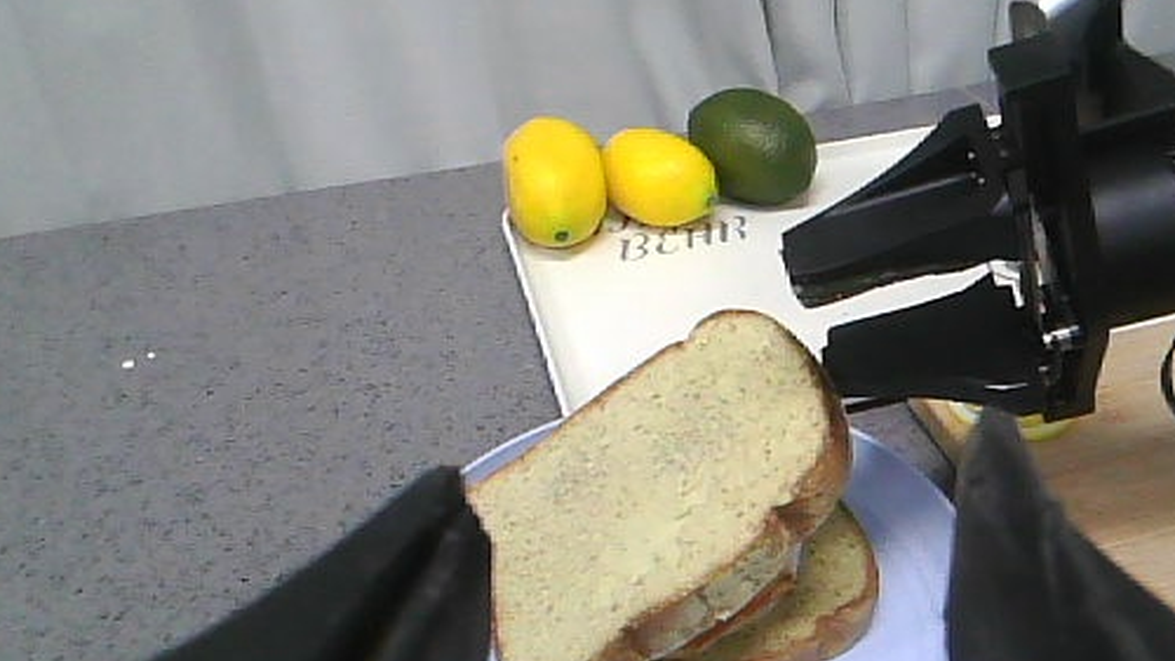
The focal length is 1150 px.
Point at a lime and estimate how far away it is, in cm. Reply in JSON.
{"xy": [753, 135], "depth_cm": 69.1}
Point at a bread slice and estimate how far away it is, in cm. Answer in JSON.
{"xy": [821, 619], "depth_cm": 41.0}
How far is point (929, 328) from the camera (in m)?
0.400
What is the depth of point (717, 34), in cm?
80.5
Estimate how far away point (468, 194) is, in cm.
76.1
